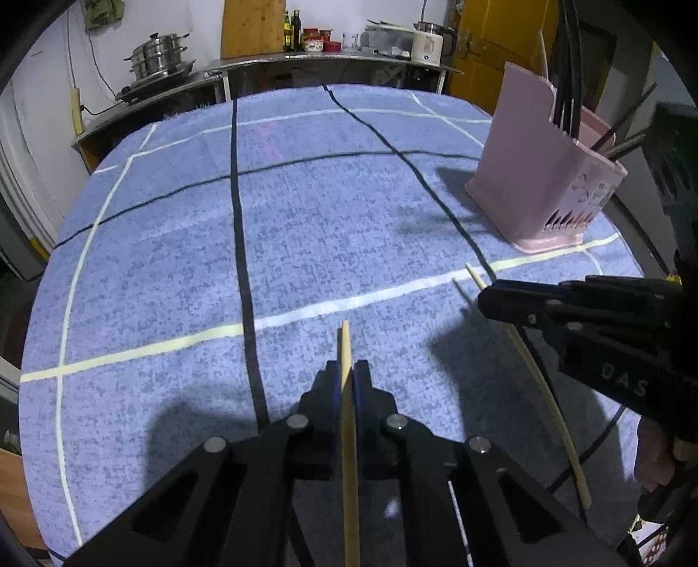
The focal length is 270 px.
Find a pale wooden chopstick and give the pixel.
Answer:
(349, 436)

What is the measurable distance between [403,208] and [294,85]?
54.44 inches

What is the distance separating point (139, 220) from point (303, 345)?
0.192m

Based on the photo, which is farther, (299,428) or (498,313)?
(498,313)

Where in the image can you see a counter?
(347,54)

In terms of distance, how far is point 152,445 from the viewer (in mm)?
97

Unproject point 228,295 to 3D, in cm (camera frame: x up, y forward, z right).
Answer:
(0.3, 14.8, -6.9)

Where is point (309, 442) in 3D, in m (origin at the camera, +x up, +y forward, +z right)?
(-0.044, 0.073, -0.011)

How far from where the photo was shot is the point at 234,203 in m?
0.191

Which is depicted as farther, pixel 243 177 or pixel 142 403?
pixel 243 177

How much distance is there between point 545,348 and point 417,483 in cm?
14.5

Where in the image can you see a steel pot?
[157,54]

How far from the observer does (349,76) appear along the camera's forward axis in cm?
112.5

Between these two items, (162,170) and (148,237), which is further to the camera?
(162,170)

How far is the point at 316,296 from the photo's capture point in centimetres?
15.1

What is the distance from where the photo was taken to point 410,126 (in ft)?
0.992

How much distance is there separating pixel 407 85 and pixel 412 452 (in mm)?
1825

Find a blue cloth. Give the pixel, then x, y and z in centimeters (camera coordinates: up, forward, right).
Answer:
[305, 217], at (5.9, 18.5, -2.9)

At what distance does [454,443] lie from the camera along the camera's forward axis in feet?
0.229

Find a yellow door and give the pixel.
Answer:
(501,39)

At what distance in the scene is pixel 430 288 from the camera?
160mm

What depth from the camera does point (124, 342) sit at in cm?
12.4
